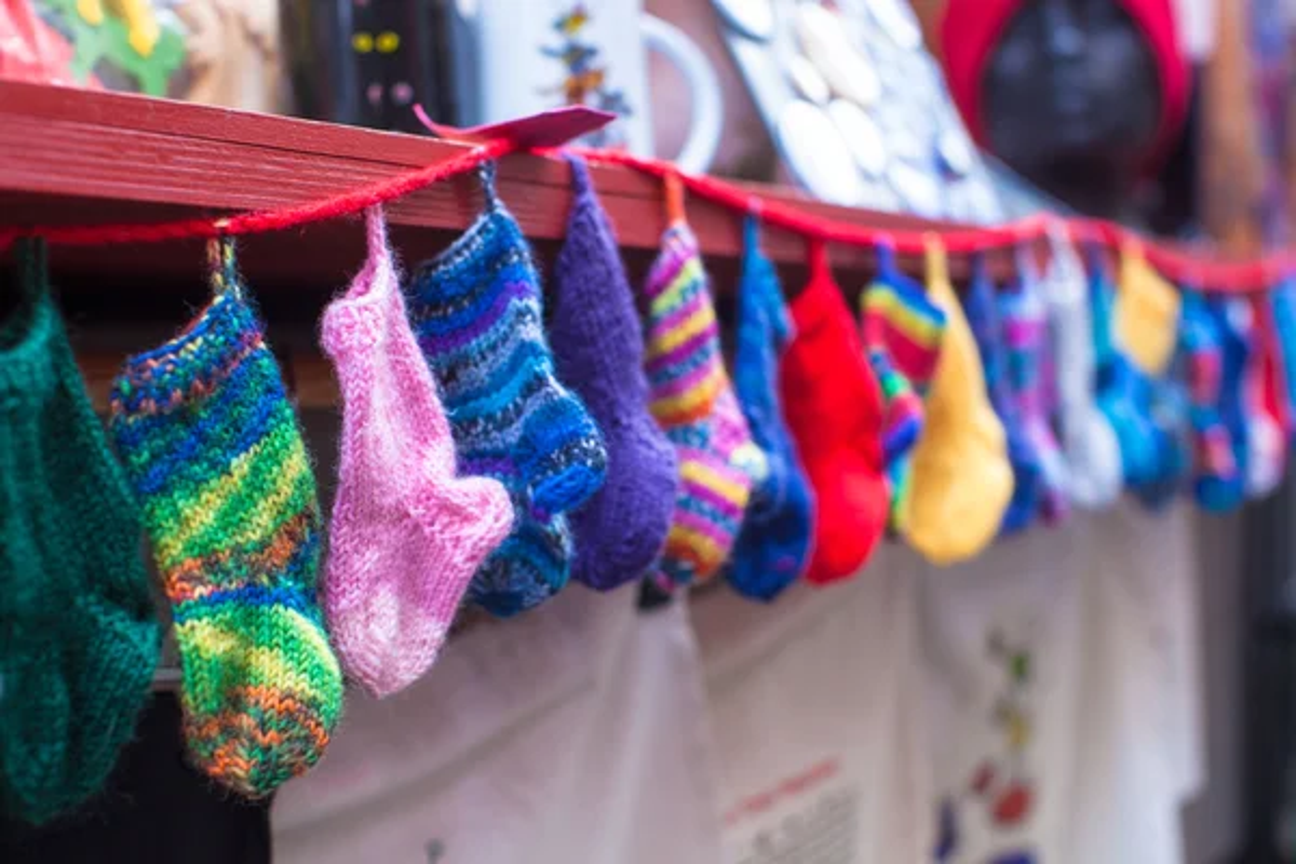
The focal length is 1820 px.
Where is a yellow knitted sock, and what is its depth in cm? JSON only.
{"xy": [957, 441], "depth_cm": 73.8}
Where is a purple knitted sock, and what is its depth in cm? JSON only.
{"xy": [610, 398], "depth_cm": 56.7}
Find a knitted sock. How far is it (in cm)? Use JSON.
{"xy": [234, 541], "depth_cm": 47.7}
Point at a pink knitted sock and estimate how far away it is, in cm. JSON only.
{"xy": [396, 489], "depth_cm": 50.4}
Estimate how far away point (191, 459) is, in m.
0.48
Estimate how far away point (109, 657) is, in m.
0.46
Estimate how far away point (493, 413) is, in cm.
53.6
